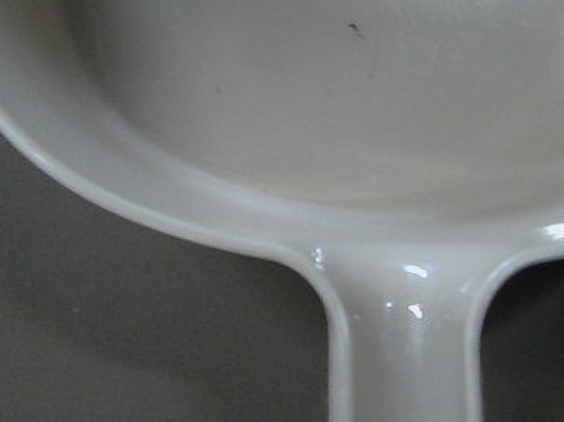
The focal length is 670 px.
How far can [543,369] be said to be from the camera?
7.74 inches

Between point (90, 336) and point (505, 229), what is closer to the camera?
point (505, 229)

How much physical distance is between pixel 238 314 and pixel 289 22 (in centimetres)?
8.8

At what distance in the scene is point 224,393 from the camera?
20.1 centimetres

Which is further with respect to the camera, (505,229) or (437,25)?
(437,25)

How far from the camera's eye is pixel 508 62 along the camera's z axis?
19.3 centimetres

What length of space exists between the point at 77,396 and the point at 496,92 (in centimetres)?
15.1

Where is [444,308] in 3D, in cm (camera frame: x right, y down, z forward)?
(3.5, 2.1, 14.1)

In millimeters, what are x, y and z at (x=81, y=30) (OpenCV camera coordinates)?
(-58, -53, 201)

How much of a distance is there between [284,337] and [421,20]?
102 millimetres

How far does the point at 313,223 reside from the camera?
6.89 inches

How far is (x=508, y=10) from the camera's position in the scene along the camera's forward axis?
193 millimetres

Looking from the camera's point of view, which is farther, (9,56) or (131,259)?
(131,259)

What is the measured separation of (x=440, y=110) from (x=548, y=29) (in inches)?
1.63

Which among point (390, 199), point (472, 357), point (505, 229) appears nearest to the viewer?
point (472, 357)

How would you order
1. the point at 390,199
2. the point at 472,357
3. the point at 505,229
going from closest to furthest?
the point at 472,357
the point at 505,229
the point at 390,199

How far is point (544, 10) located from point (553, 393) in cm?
11.5

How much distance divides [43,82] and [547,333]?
160 mm

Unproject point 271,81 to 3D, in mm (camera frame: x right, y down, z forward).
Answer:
(-3, -38, 197)

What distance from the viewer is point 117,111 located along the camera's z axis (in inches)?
7.84

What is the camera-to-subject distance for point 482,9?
0.194m

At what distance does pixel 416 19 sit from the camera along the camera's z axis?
0.195 m

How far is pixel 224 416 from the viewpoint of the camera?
20.1 cm
